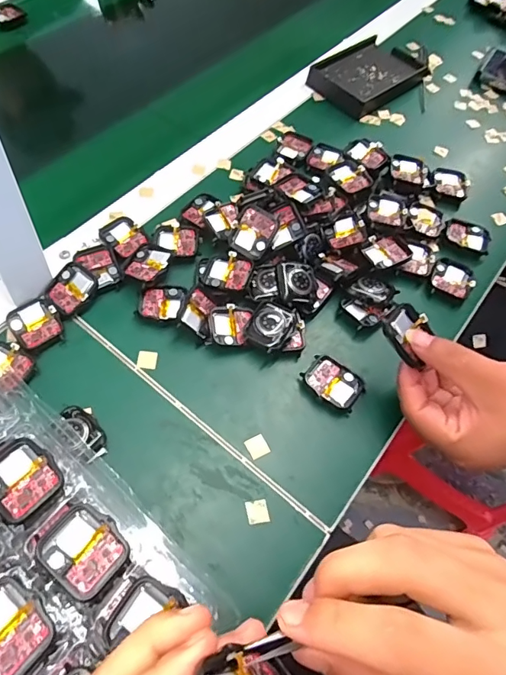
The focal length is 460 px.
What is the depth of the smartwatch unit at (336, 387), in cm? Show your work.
Endpoints: (300, 372), (351, 409)
Physical size ≈ 5.2 cm
Size in pixels = √((351 - 300)² + (409 - 372)²) = 63 px
Distance from the camera = focal length · physical size / size in pixels = 460 · 5.2 / 63 = 38.0 cm
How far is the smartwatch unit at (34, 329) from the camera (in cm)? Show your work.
Endpoints: (9, 339), (57, 310)
Physical size ≈ 4.7 cm
Size in pixels = √((57 - 9)² + (339 - 310)²) = 56 px
Distance from the camera = focal length · physical size / size in pixels = 460 · 4.7 / 56 = 38.6 cm
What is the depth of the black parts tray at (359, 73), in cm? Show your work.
Endpoints: (305, 83), (428, 71)
Physical size ≈ 16.1 cm
Size in pixels = √((428 - 305)² + (83 - 71)²) = 124 px
Distance from the camera = focal length · physical size / size in pixels = 460 · 16.1 / 124 = 59.7 cm
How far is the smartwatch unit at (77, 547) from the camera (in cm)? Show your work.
Endpoints: (111, 522), (57, 581)
Physical size ≈ 4.3 cm
Size in pixels = √((111 - 57)² + (581 - 522)²) = 80 px
Distance from the camera = focal length · physical size / size in pixels = 460 · 4.3 / 80 = 24.7 cm
